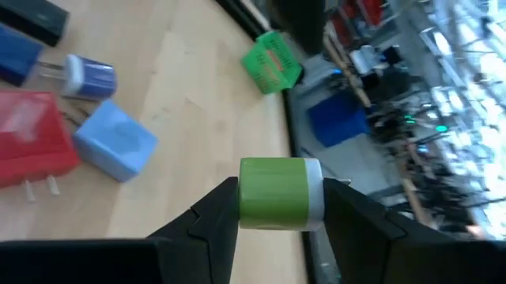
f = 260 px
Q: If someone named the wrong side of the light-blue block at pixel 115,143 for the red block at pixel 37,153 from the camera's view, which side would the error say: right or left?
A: right
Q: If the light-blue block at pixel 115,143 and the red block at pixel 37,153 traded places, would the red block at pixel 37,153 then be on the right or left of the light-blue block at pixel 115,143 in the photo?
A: right
